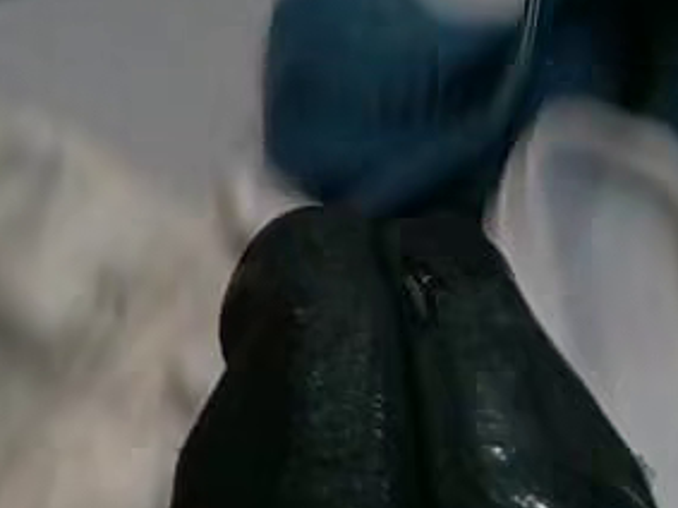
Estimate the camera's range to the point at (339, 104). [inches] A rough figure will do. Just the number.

13

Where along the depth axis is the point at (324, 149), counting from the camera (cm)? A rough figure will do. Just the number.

33

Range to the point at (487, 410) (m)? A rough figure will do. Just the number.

0.06

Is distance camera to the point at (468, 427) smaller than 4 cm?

no

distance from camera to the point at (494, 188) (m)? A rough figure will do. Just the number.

0.26

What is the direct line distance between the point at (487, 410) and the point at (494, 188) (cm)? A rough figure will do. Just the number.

20

